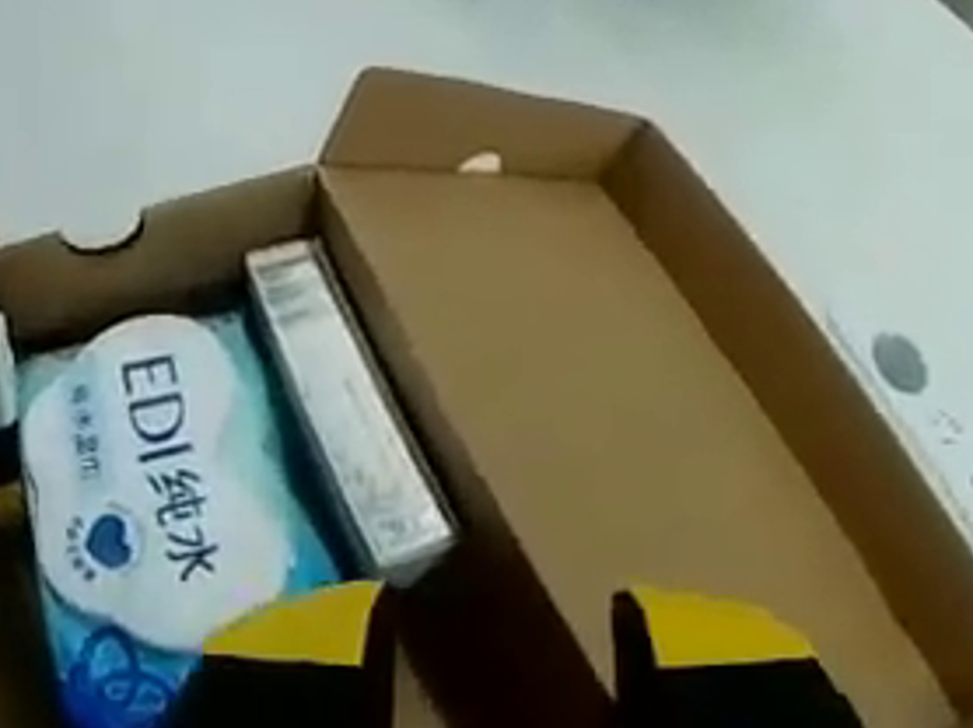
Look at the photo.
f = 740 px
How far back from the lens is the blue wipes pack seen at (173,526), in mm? 183
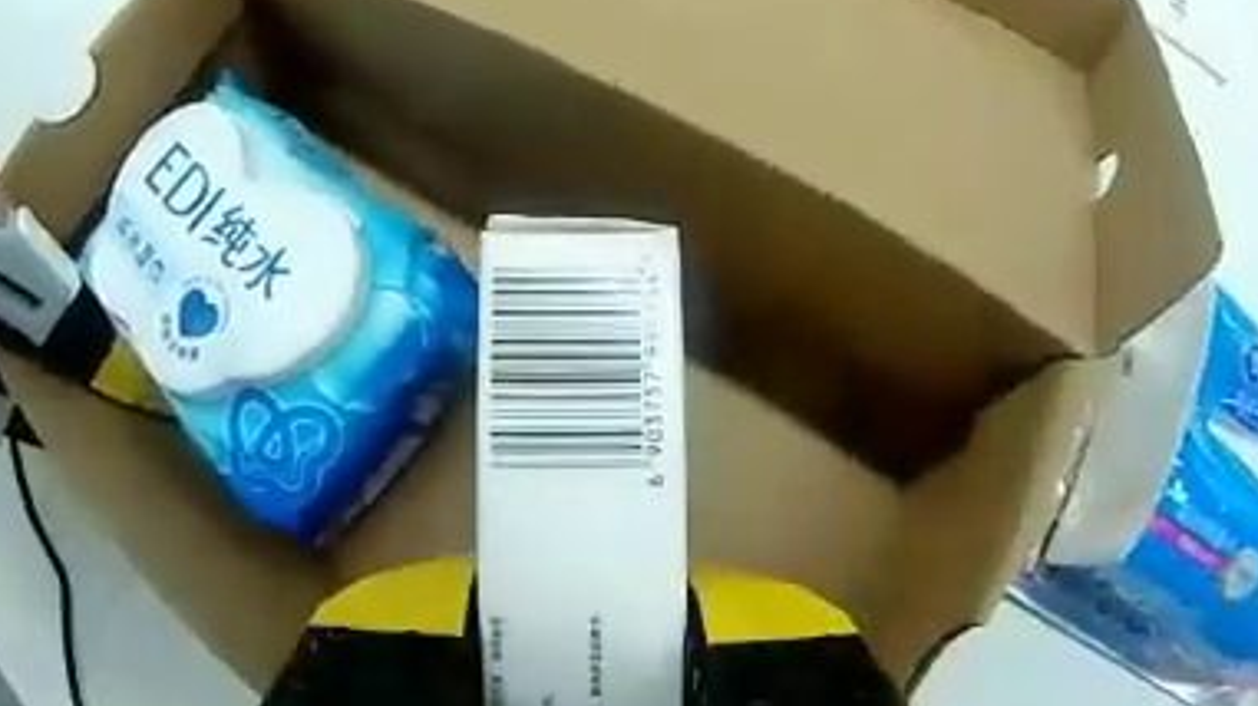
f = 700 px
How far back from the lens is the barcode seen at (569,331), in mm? 101
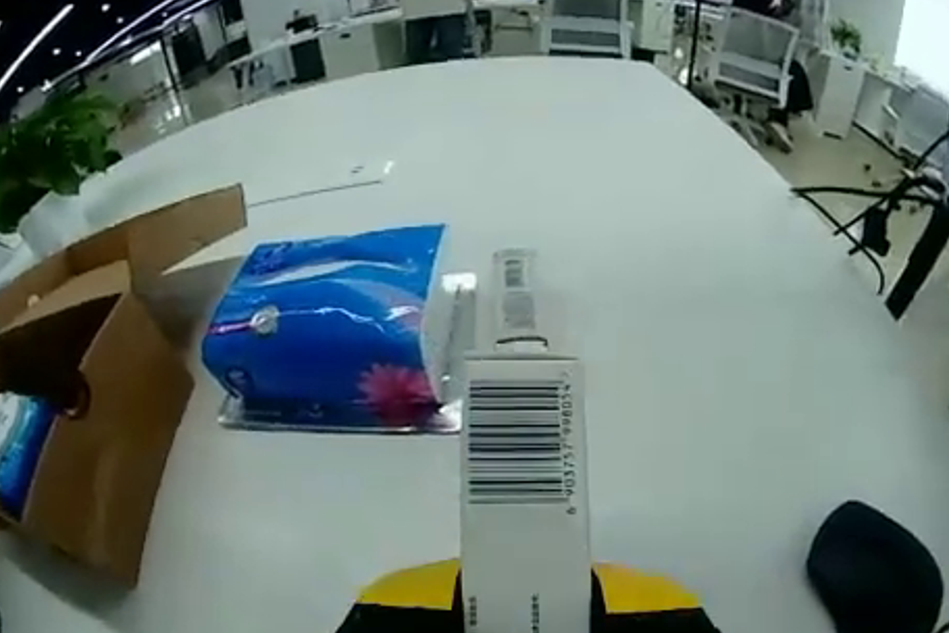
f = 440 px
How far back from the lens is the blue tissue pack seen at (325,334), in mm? 195
